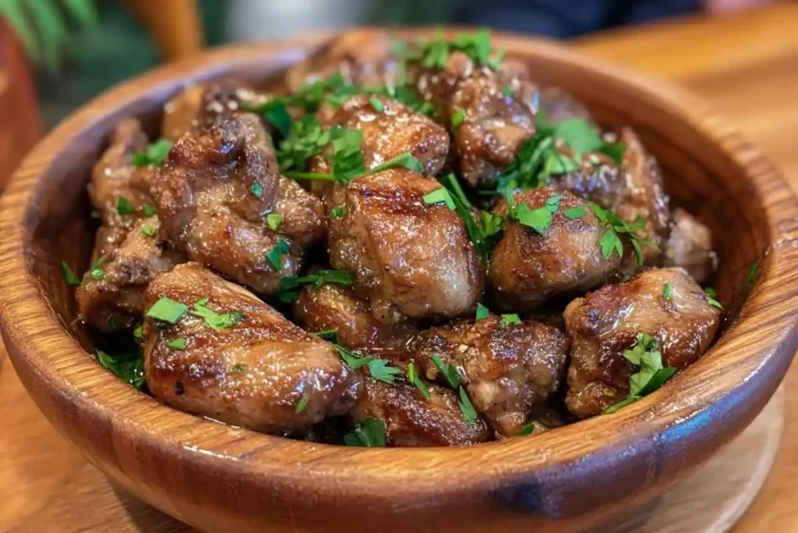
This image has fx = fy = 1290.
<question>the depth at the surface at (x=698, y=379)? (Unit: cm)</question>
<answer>about 31.6 centimeters</answer>
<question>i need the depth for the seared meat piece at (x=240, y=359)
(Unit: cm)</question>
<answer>about 32.2 centimeters</answer>
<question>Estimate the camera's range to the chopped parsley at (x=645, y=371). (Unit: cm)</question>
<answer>about 33.5 centimeters</answer>
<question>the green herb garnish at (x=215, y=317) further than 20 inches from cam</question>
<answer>no</answer>
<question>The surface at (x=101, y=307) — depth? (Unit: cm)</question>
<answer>about 36.5 centimeters</answer>
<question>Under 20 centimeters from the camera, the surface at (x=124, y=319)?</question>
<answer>no</answer>
